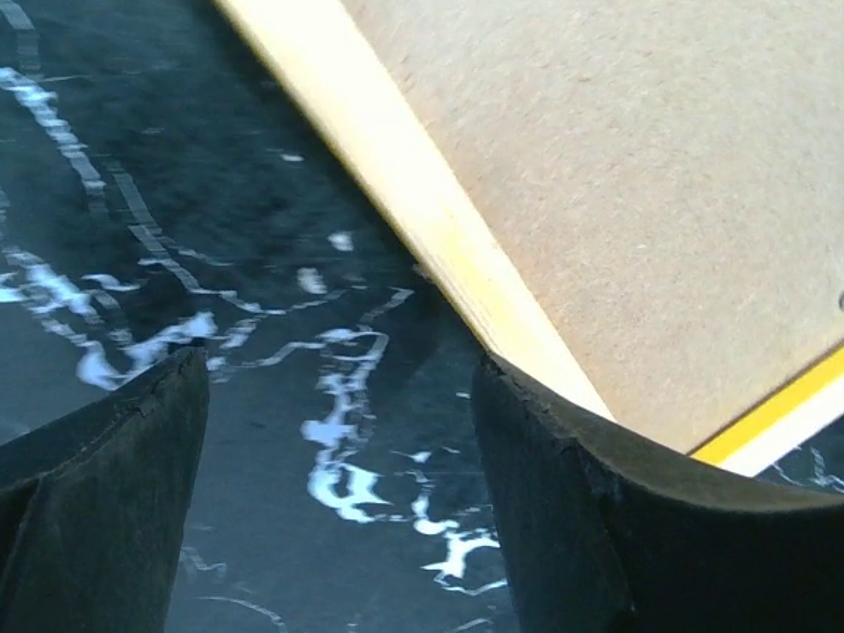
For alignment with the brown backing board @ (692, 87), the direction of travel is right.
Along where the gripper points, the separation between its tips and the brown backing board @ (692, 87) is 4.8 centimeters.
